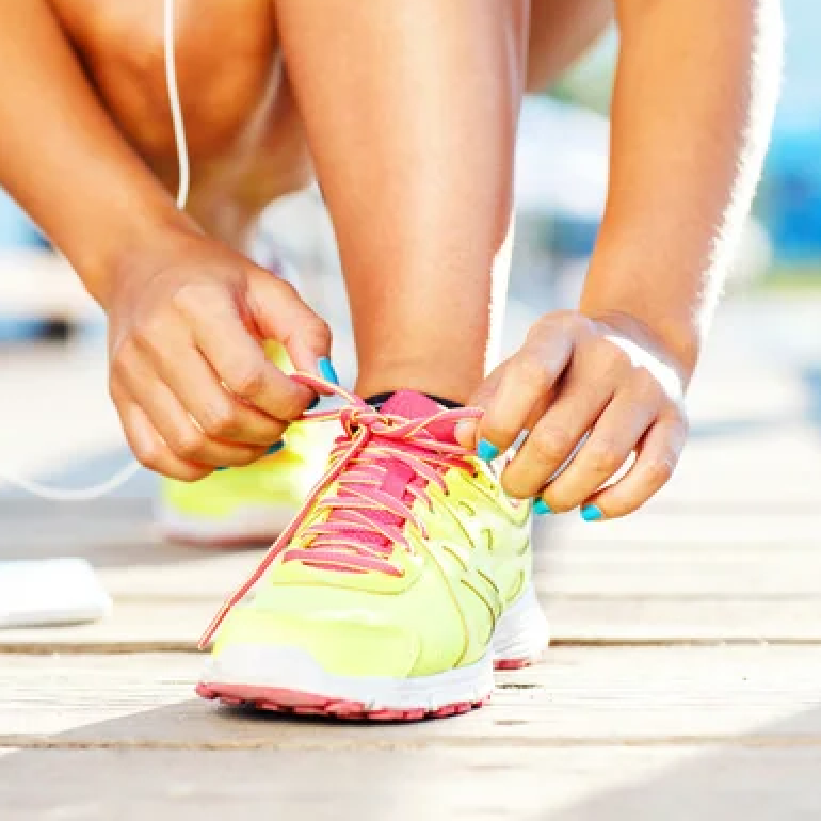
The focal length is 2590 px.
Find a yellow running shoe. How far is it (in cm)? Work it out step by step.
Position in the image: (387, 581)
Endpoints: (280, 709), (476, 414)
Size in pixels = √((476 − 280)² + (709 − 414)²) = 354 px
Actual size ≈ 12.4 cm
Depth = focal length × actual size ÷ size in pixels = 2590 × 12.4 ÷ 354 = 90.7 cm
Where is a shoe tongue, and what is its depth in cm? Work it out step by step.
Position in the image: (397, 465)
Endpoints: (363, 542), (427, 395)
Size in pixels = √((427 − 363)² + (542 − 395)²) = 160 px
Actual size ≈ 5.8 cm
Depth = focal length × actual size ÷ size in pixels = 2590 × 5.8 ÷ 160 = 93.9 cm
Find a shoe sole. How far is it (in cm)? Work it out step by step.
Position in the image: (376, 694)
Endpoints: (201, 694), (542, 655)
Size in pixels = √((542 − 201)² + (694 − 655)²) = 343 px
Actual size ≈ 11.6 cm
Depth = focal length × actual size ÷ size in pixels = 2590 × 11.6 ÷ 343 = 87.6 cm
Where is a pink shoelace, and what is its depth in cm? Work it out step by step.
Position in the image: (365, 487)
Endpoints: (203, 647), (438, 408)
Size in pixels = √((438 − 203)² + (647 − 408)²) = 335 px
Actual size ≈ 12.0 cm
Depth = focal length × actual size ÷ size in pixels = 2590 × 12.0 ÷ 335 = 92.8 cm
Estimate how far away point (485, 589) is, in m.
0.94
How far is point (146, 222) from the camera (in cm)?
103.2
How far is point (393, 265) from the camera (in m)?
0.96
